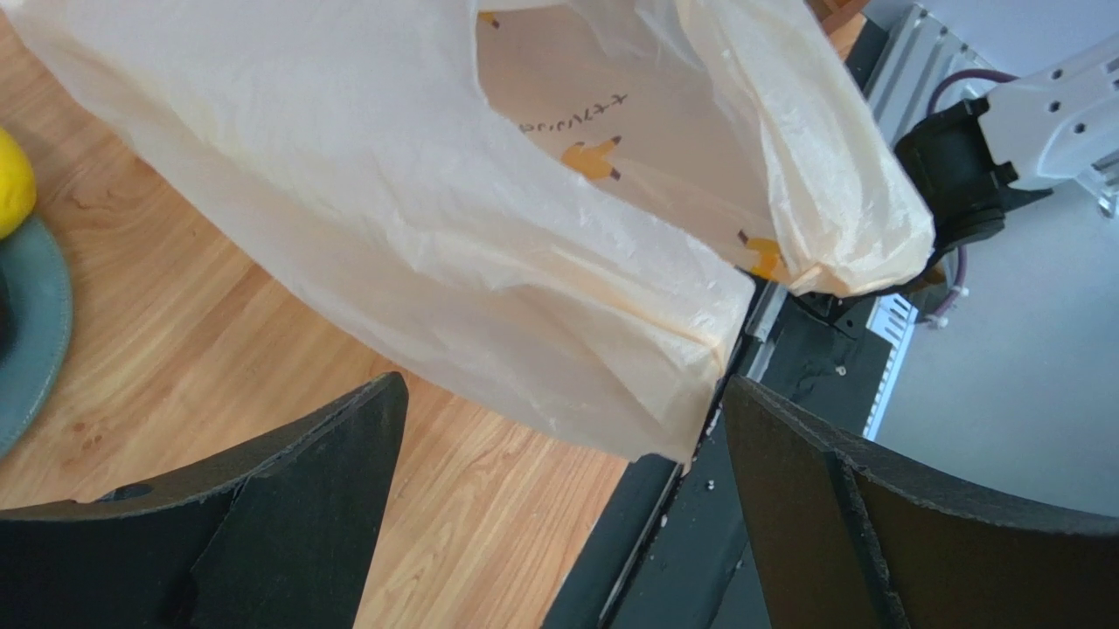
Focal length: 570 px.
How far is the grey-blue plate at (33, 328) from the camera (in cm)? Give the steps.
Real span ≈ 10.8 cm
Opposite edges: (36, 216), (36, 416)
Span in pixels = 416 - 216 = 200 px
Depth = focal length · real span / span in pixels = 570 · 10.8 / 200 = 30.8 cm
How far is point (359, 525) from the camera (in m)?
0.116
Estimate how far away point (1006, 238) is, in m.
0.561
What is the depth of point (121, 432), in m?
0.308
